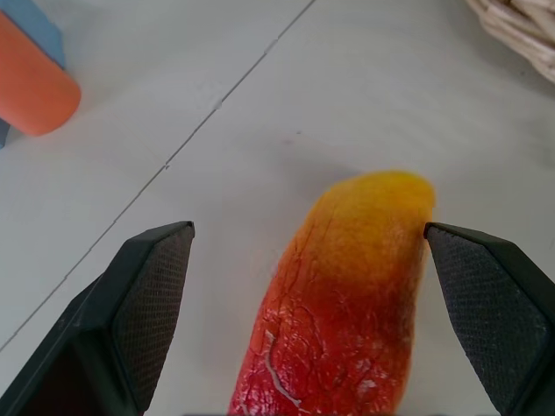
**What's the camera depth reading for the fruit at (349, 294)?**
92 millimeters.

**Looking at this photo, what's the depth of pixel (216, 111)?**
199 millimeters.

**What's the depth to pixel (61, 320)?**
61 millimeters.

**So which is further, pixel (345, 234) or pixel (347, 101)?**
Pixel (347, 101).

